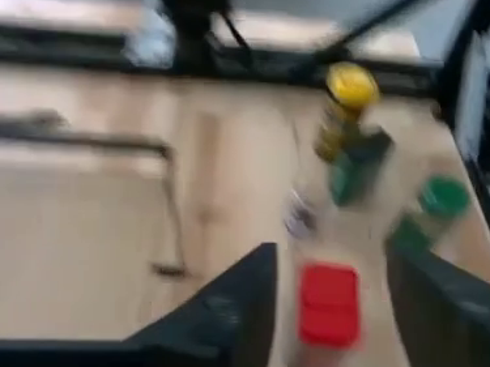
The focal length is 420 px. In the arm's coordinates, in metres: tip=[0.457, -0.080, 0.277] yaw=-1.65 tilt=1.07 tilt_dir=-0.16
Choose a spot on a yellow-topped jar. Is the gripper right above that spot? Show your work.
Yellow-topped jar: at (349, 81)
Where the gripper would land: below the image
Offset right in the image ≈ 0.076 m
Offset up in the image ≈ 0.319 m
Image right, in the arm's axes = (cos(yaw), sin(yaw)) = (cos(-1.65), sin(-1.65)) = (-0.079, -0.997)
Image up, in the arm's axes = (-sin(yaw), cos(yaw)) = (0.997, -0.079)
Move = offset right * image right + offset up * image up = 0.076 * (-0.079, -0.997) + 0.319 * (0.997, -0.079) = (0.312, -0.101) m
Goal = tip + move = (0.457, -0.080) + (0.312, -0.101) = (0.769, -0.181) m
Length of the move = sqrt(0.312^2 + (-0.101)^2) = 0.328 m
Lined up (within 0.02 m)? 0.328 >= 0.02, so no
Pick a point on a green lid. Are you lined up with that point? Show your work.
Green lid: at (442, 200)
Where the gripper would land: below the image
Offset right in the image ≈ 0.147 m
Offset up in the image ≈ 0.173 m
Image right, in the arm's axes = (cos(yaw), sin(yaw)) = (cos(-1.65), sin(-1.65)) = (-0.079, -0.997)
Image up, in the arm's axes = (-sin(yaw), cos(yaw)) = (0.997, -0.079)
Move = offset right * image right + offset up * image up = 0.147 * (-0.079, -0.997) + 0.173 * (0.997, -0.079) = (0.161, -0.160) m
Goal = tip + move = (0.457, -0.080) + (0.161, -0.160) = (0.618, -0.240) m
Length of the move = sqrt(0.161^2 + (-0.160)^2) = 0.227 m
Lined up (within 0.02 m)? 0.227 >= 0.02, so no
